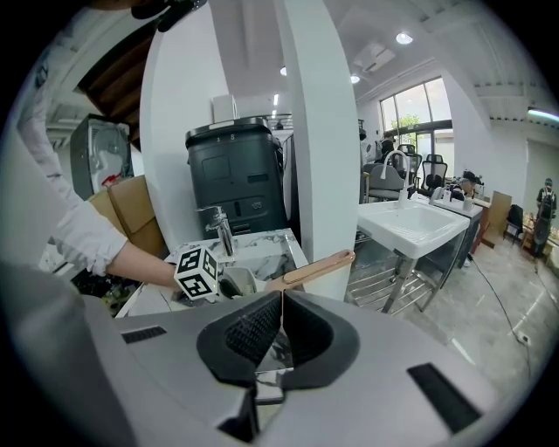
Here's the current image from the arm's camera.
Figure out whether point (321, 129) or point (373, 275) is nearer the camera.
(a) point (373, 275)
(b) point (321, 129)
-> b
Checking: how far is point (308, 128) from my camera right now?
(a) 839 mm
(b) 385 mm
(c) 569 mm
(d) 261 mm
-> b
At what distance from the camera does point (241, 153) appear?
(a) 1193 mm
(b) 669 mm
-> b
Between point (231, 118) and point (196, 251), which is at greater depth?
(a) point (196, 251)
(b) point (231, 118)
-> b
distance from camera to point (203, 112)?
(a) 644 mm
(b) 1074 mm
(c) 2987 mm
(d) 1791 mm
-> b
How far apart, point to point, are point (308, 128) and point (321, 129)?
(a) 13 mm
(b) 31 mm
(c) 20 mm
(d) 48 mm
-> d
